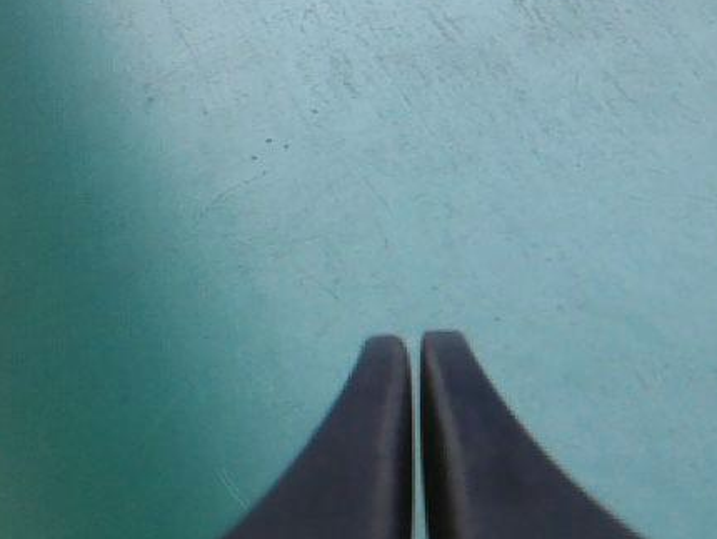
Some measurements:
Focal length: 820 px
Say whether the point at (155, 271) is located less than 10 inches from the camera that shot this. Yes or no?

No.

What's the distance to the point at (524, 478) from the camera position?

3.2 inches.

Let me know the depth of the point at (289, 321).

13.6 inches.

